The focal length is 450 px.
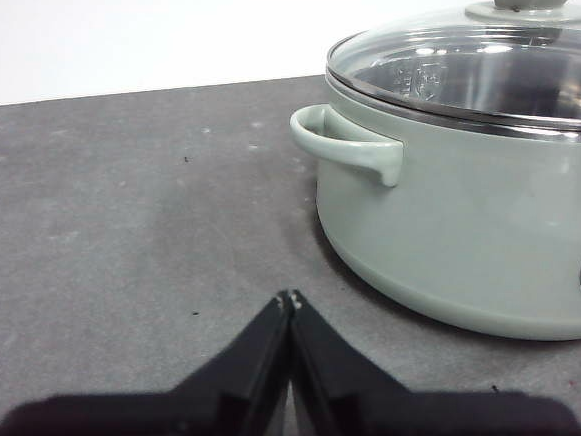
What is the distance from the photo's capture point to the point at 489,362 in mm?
259

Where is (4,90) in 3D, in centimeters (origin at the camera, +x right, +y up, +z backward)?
(-43.5, 19.4, -69.0)

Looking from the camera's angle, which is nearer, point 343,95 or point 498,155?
point 498,155

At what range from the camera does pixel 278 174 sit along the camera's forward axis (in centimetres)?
46.4

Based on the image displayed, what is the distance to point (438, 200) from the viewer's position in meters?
0.223

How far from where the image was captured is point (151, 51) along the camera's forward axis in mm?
716

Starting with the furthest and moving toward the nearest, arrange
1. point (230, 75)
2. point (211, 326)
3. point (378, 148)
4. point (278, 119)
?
point (230, 75) → point (278, 119) → point (211, 326) → point (378, 148)

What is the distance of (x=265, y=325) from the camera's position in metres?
0.106

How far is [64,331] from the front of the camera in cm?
29.0

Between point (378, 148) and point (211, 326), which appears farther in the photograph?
point (211, 326)

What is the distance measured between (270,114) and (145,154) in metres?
0.184

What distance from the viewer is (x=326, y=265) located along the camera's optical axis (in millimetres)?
338

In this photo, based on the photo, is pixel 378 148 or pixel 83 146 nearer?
pixel 378 148

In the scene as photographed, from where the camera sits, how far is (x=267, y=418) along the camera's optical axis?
0.308 feet

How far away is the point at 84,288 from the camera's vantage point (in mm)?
324

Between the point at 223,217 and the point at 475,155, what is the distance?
0.242 metres

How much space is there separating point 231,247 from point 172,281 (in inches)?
2.16

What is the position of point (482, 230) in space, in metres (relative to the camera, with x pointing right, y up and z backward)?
(0.092, -0.006, -0.218)

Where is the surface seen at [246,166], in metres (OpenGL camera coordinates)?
(-0.047, 0.055, -0.484)

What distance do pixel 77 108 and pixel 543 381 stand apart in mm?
668

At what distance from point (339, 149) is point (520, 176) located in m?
0.082

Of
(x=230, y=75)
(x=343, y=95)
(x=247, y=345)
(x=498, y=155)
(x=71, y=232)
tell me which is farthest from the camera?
(x=230, y=75)

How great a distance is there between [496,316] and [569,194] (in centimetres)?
7.6
